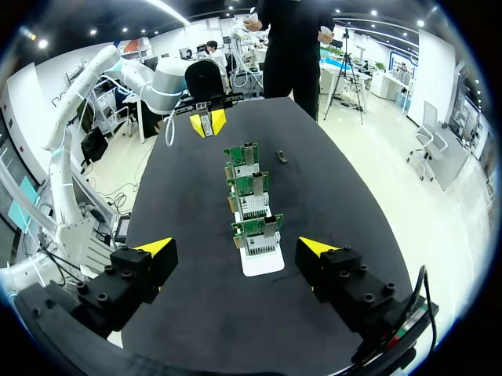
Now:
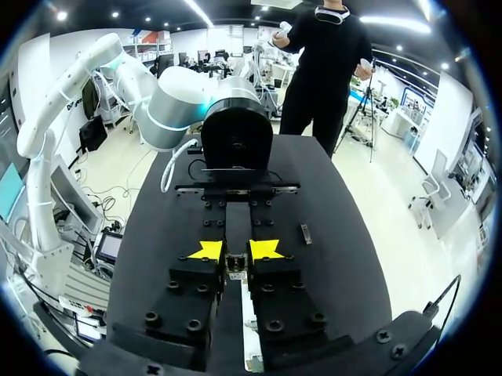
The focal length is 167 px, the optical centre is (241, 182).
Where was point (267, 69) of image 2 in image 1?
[250, 54]
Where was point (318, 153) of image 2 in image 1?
[292, 107]
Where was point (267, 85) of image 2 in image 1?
[250, 69]
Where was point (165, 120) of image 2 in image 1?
[164, 90]
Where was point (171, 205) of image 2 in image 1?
[176, 158]
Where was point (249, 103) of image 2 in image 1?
[207, 60]
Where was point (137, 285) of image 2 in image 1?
[151, 217]
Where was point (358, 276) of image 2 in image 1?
[337, 185]
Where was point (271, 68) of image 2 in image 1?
[253, 53]
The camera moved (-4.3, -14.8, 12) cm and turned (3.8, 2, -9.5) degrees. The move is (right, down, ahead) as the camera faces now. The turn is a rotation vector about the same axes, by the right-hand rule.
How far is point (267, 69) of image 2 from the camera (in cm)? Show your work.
In image 1: (250, 54)
Lens distortion: too large to triangulate
Estimated depth ≈ 435.4 cm
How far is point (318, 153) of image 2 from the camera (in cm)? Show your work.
In image 1: (292, 107)
Lens distortion: too large to triangulate
Estimated depth ≈ 59.5 cm
